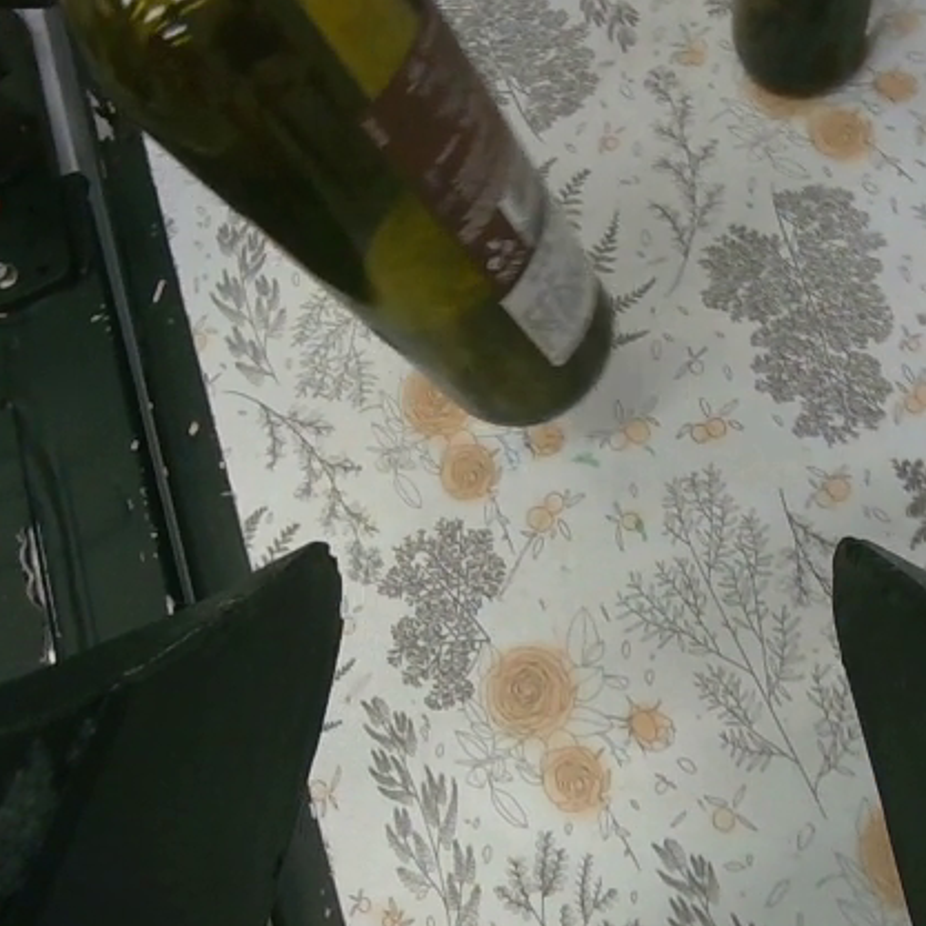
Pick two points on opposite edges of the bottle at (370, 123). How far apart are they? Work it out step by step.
Physical size: about 6.8 cm
Edges: (237, 208), (467, 62)
Apparent size = sqrt((467 - 237)^2 + (208 - 62)^2) = 272 px
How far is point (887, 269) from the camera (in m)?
0.414
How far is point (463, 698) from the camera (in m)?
0.389
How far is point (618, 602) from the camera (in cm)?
39.0
